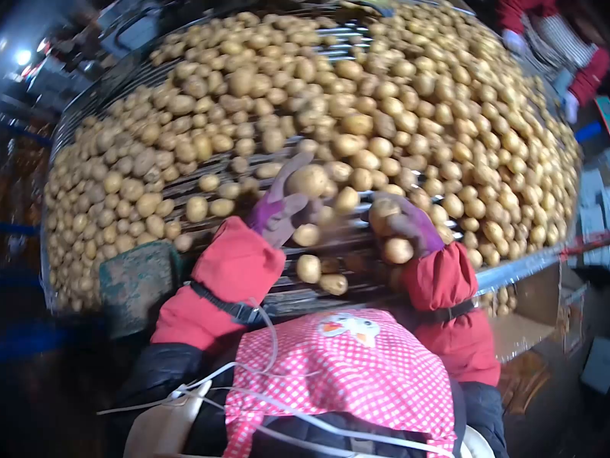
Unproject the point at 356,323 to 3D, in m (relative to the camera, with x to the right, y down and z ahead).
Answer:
(0.056, 0.103, 0.238)

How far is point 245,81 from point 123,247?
1.556 feet

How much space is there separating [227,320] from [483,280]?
20.71 inches

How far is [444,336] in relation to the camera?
259 mm

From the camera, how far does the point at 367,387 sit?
0.134 metres

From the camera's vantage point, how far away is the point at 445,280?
0.910 feet

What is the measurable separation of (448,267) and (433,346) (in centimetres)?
11.4

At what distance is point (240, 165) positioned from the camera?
18.52 inches

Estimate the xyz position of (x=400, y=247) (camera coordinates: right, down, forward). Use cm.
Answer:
(13.3, 2.6, 30.7)

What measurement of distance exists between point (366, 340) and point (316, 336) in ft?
0.173

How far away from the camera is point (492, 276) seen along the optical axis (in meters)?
0.409

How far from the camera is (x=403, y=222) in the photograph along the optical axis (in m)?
0.296

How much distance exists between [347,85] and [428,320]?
1.652 ft

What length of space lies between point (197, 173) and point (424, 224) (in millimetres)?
499

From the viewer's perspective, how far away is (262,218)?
12.31 inches

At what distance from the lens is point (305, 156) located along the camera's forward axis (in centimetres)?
32.6

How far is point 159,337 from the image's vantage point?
255 millimetres

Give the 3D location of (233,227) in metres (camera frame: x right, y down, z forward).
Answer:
(-0.099, -0.002, 0.319)
